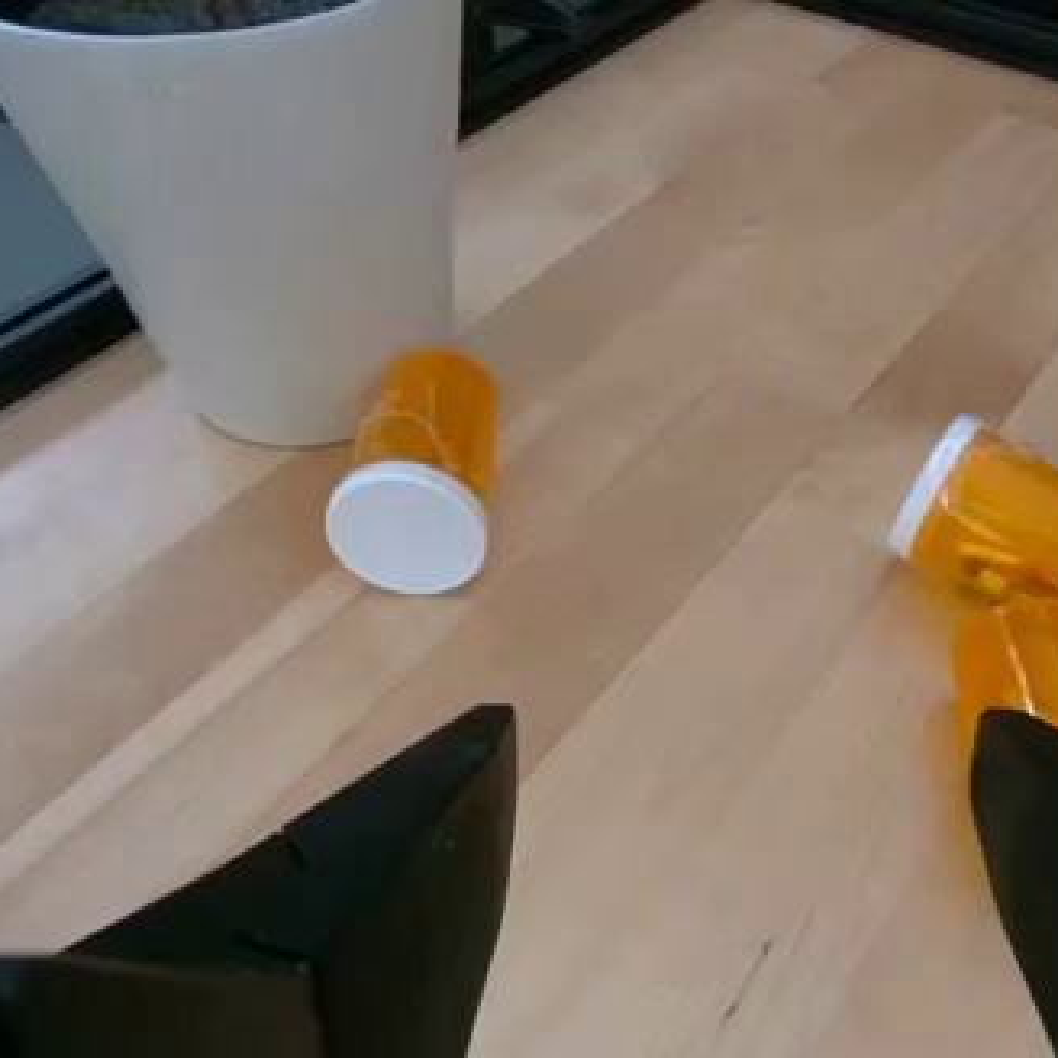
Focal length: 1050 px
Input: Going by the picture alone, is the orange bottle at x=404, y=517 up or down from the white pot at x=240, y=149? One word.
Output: Down
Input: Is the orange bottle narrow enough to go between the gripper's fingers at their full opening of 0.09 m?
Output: Yes
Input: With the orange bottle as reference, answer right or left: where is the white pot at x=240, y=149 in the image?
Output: Left
